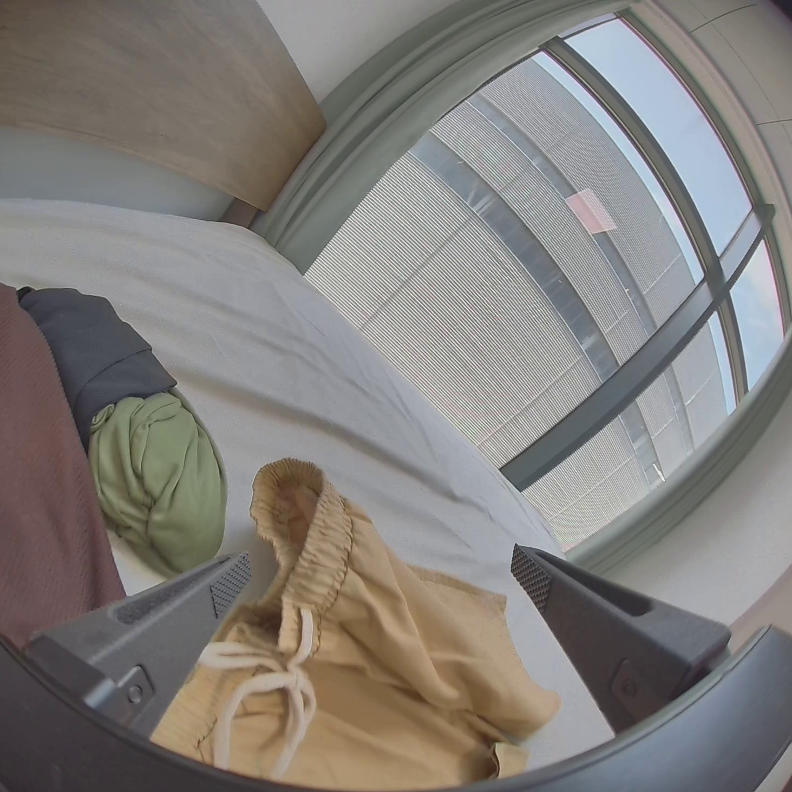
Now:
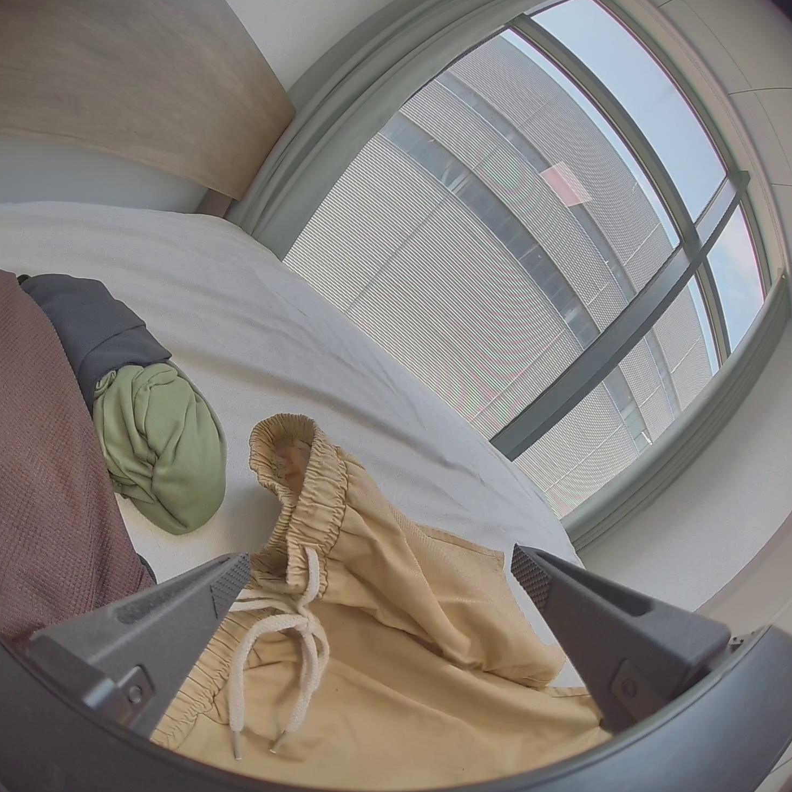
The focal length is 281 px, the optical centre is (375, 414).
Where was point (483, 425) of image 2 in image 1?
[493, 449]
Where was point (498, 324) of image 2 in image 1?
[516, 352]
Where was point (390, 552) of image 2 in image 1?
[388, 619]
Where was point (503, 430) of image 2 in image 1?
[514, 458]
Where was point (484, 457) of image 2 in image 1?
[494, 488]
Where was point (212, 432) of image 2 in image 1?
[213, 473]
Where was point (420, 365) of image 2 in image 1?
[435, 388]
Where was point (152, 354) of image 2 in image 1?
[155, 383]
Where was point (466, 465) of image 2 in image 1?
[475, 499]
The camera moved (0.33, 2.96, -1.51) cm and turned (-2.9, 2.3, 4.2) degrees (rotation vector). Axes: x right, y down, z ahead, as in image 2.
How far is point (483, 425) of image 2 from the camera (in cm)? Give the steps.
Same point in image 1: (493, 449)
Lens distortion: small
Corrected for the turn = (493, 449) rotated by (2.9, -2.3, -4.2) degrees = (481, 426)
Shift in x = 481 - 483 = -2 px, too small to triangulate
Depth ~ 141.2 cm
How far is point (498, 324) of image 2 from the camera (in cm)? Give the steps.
Same point in image 1: (516, 352)
Lens distortion: too large to triangulate
Depth ~ 116.7 cm
